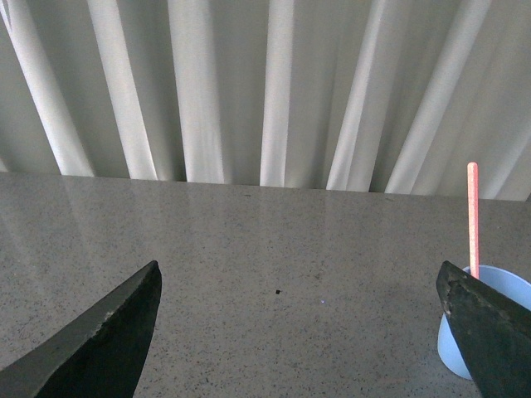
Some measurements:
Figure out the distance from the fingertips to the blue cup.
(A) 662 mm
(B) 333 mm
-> (B)
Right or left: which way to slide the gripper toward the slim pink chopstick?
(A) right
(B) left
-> (A)
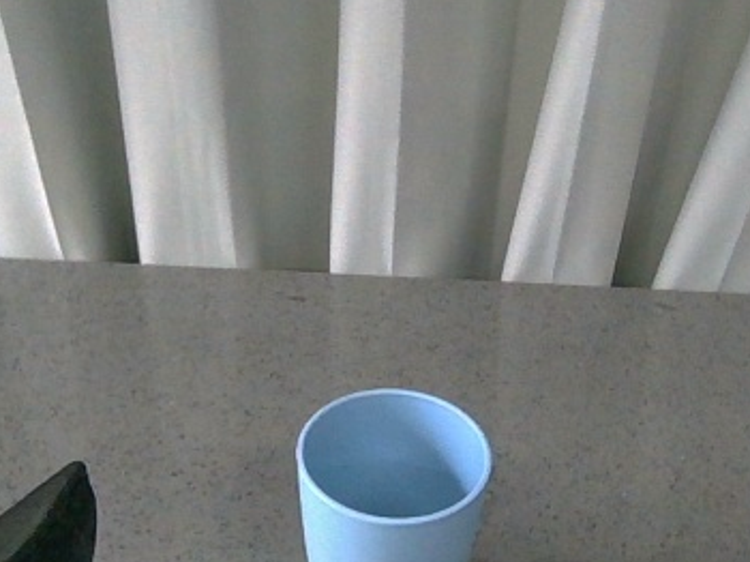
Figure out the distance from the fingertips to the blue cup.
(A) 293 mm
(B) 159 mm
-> (A)
